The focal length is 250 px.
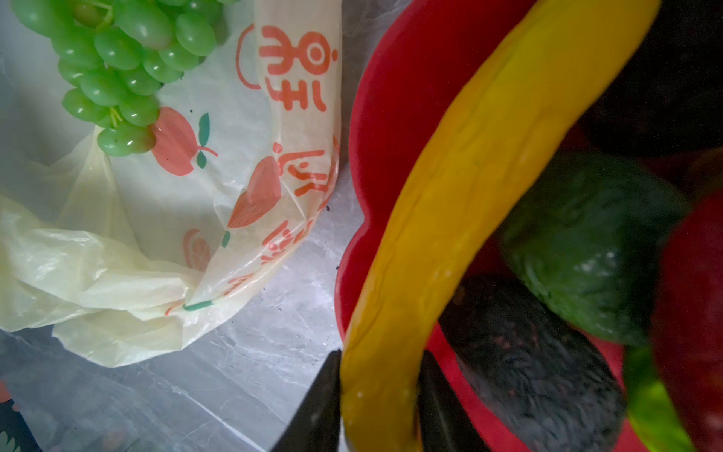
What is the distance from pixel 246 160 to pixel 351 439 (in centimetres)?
15.1

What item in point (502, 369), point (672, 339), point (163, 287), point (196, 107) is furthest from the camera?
point (196, 107)

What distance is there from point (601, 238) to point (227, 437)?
12.68 inches

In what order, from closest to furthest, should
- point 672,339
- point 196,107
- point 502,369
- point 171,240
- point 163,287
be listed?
point 672,339, point 502,369, point 163,287, point 196,107, point 171,240

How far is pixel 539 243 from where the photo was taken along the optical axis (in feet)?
0.283

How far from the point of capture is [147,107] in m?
0.166

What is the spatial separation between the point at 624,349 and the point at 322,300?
155 millimetres

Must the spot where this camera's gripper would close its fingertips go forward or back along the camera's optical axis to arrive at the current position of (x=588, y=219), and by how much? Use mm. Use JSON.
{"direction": "back", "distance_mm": 17}

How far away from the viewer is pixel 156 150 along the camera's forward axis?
18.0 cm

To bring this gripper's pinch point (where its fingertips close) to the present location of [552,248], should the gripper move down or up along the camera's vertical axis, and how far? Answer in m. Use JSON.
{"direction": "up", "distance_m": 0.042}

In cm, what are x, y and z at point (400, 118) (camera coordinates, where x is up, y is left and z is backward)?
(3.6, -1.1, -9.6)

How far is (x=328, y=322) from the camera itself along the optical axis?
0.579ft

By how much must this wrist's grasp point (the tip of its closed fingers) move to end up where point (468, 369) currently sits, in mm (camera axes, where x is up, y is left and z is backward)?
(-3, -37, -4)

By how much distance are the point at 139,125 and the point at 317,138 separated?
149 millimetres

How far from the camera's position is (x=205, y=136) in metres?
0.167

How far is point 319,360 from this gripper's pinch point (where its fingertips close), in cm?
11.0

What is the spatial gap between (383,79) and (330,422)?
0.101 meters

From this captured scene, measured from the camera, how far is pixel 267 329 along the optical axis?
0.193 metres

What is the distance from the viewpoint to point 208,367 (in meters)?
0.223

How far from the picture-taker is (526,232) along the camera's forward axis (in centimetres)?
9.0

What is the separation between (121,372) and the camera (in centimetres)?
26.1

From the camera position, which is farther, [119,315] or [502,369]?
[119,315]

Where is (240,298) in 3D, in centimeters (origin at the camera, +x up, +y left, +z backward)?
(-3.8, 6.9, -13.3)

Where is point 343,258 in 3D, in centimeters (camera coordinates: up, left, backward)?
(-1.4, 1.1, -10.4)

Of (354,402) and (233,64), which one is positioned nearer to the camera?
(354,402)

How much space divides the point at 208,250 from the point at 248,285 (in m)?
0.084

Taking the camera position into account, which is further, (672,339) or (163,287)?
(163,287)
